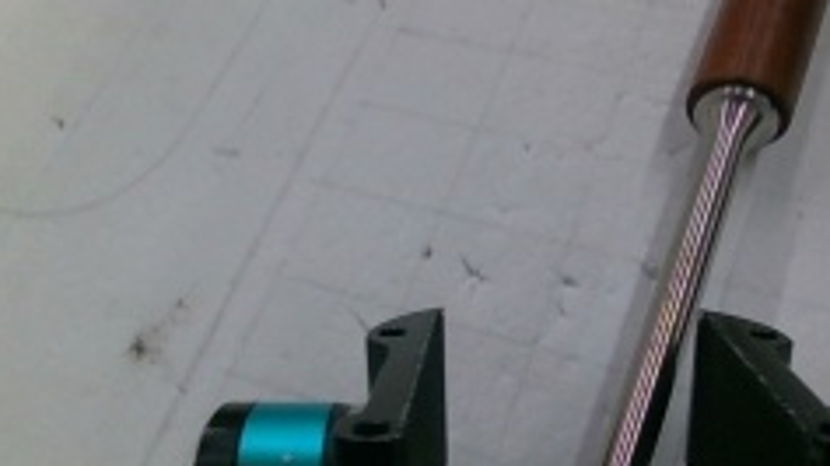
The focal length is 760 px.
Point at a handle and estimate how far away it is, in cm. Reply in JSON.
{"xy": [761, 36], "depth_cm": 12.2}
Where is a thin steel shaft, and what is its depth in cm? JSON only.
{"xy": [737, 117], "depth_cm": 11.8}
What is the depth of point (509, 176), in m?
0.140
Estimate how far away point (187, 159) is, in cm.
14.8
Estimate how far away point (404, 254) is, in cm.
13.5
